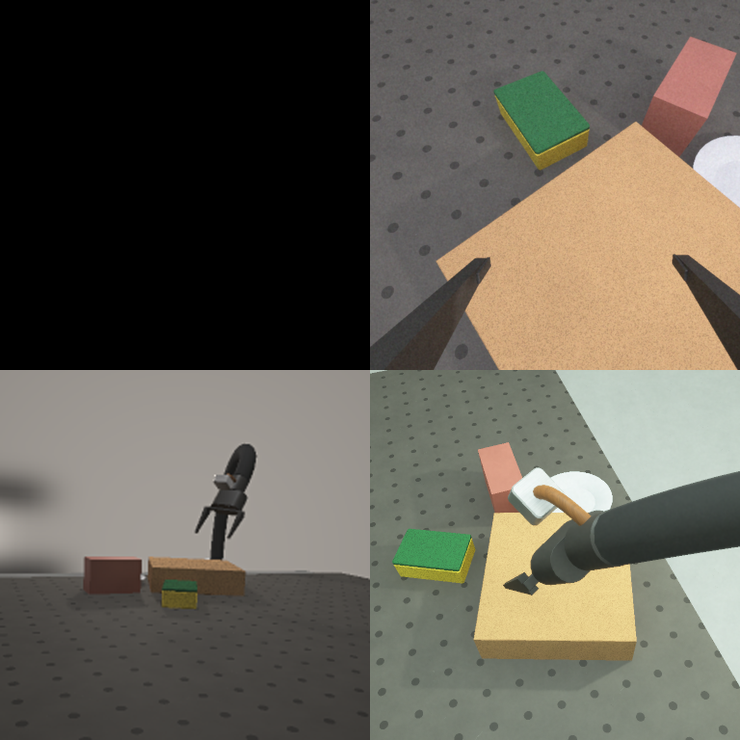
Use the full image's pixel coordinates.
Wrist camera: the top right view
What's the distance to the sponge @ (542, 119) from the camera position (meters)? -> About 0.294 meters
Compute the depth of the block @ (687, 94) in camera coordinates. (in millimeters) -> About 253 millimeters
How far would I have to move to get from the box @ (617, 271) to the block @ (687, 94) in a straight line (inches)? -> About 7.8 inches
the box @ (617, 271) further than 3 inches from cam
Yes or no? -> Yes
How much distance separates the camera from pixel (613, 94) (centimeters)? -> About 36.6 centimeters
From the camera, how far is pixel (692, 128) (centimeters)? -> About 25.6 centimeters
